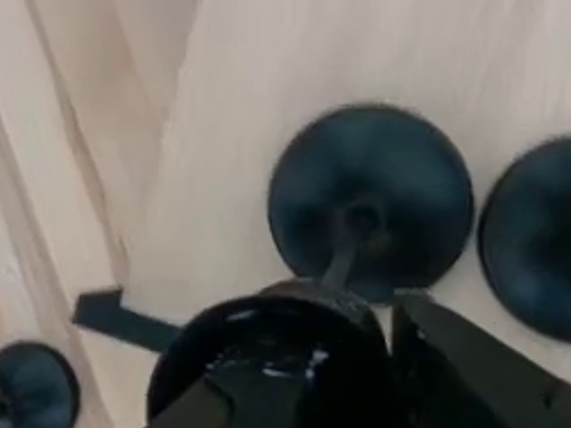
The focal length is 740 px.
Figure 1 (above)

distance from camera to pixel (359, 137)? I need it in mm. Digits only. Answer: 247
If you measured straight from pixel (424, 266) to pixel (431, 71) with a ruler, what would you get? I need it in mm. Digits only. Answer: 67
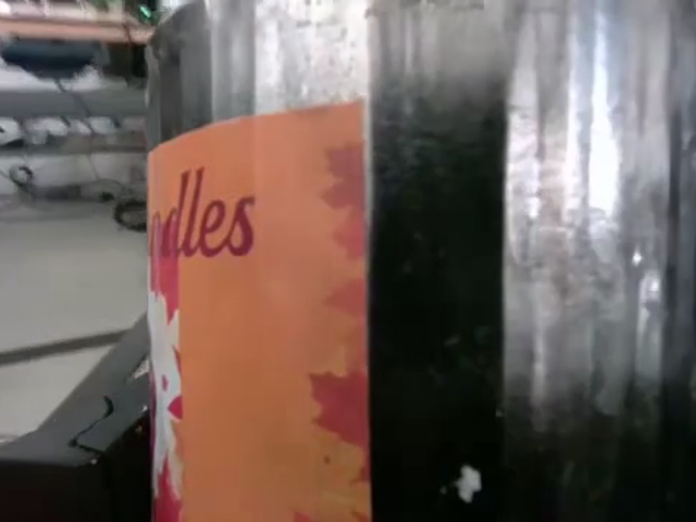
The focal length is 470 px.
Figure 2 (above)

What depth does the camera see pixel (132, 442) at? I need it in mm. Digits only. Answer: 64
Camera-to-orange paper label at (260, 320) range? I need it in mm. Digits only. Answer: 51
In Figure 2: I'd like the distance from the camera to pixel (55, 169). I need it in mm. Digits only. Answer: 2460
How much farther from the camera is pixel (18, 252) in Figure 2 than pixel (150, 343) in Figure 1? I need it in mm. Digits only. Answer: 1665
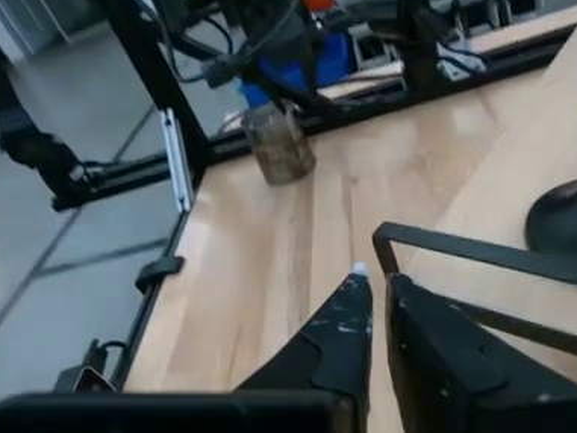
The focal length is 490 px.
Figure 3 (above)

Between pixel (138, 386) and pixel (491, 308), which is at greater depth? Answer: pixel (138, 386)
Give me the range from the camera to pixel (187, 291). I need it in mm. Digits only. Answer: 560
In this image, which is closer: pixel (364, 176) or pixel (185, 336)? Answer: pixel (185, 336)
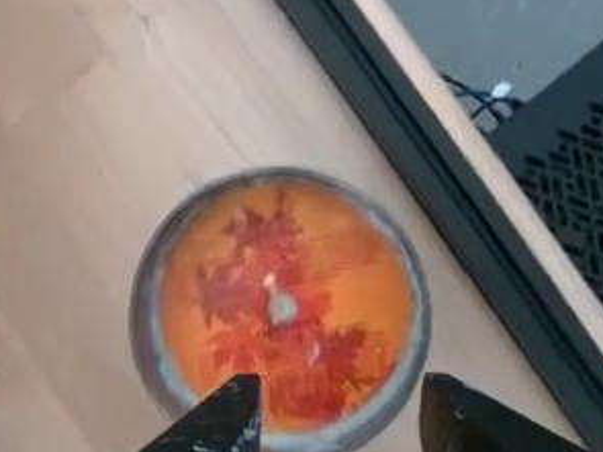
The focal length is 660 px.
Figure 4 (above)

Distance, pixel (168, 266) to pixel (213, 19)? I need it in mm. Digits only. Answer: 124
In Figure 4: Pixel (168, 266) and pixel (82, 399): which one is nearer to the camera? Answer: pixel (168, 266)
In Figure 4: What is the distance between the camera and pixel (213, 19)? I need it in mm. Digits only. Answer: 257
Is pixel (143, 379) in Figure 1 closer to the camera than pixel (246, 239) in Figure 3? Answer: yes
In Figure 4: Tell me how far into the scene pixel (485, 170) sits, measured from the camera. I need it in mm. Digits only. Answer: 236
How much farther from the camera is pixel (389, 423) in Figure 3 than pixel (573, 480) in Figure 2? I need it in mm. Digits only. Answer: 299
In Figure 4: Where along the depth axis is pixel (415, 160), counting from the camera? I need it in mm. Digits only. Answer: 236
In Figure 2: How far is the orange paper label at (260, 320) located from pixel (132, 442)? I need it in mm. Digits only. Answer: 30
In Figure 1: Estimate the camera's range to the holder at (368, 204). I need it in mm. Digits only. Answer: 241
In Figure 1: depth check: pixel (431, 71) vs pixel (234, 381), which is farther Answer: pixel (431, 71)
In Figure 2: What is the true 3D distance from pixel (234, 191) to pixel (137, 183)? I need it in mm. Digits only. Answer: 2683
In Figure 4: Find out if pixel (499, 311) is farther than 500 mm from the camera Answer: no
